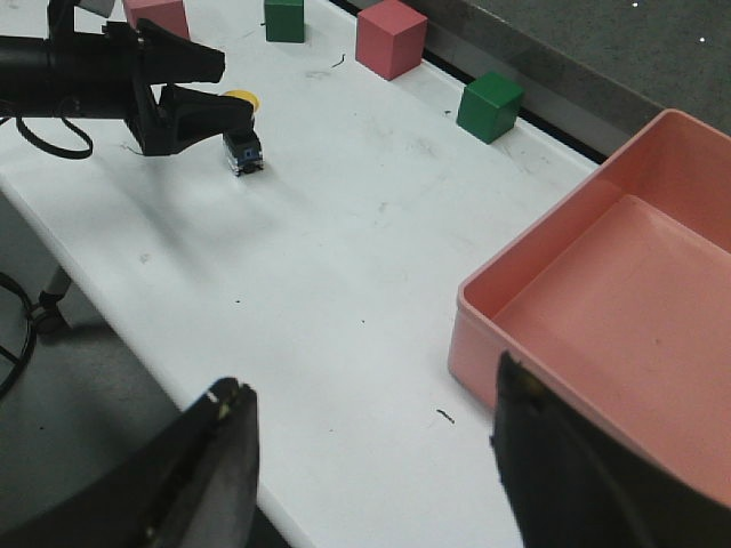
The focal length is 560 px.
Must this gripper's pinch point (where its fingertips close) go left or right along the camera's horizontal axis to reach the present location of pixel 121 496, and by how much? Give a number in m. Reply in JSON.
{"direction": "left", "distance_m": 0.034}

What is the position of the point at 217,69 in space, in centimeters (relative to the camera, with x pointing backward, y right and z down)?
(-48.8, -12.5, -16.5)

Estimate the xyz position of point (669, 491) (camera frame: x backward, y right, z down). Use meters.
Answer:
(-0.070, 0.038, 0.028)

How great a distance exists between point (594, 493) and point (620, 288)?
482 millimetres

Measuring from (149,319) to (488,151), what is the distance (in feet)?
1.267

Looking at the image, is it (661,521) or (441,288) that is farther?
(441,288)

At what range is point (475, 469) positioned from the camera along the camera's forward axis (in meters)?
0.406

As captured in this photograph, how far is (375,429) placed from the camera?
419 millimetres

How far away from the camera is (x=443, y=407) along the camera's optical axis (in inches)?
17.06

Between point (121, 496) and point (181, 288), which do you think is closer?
point (121, 496)

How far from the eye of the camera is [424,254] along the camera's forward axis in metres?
0.525

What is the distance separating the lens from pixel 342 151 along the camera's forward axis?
60.2cm

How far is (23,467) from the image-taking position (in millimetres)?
1105

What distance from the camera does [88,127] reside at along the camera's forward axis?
1.946 feet

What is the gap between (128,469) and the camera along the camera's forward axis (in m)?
0.079

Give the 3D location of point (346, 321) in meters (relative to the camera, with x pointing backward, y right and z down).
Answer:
(-0.474, -0.013, 0.051)

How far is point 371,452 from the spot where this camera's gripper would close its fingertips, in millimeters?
311

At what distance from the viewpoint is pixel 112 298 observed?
18.52 inches

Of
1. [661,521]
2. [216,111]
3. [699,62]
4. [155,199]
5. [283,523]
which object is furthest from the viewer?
[699,62]

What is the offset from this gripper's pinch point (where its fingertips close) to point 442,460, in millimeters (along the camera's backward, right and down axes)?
(-292, 55, 113)

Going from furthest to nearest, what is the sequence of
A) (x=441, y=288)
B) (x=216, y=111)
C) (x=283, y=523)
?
(x=441, y=288) > (x=216, y=111) > (x=283, y=523)

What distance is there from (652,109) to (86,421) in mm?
1156

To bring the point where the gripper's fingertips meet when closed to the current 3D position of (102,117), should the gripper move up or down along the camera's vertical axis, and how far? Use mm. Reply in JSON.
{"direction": "up", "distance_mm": 142}

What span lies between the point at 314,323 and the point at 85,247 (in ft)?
0.710

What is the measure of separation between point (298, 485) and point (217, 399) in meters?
0.320

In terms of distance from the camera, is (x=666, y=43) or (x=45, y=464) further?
(x=45, y=464)

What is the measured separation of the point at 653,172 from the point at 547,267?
0.151m
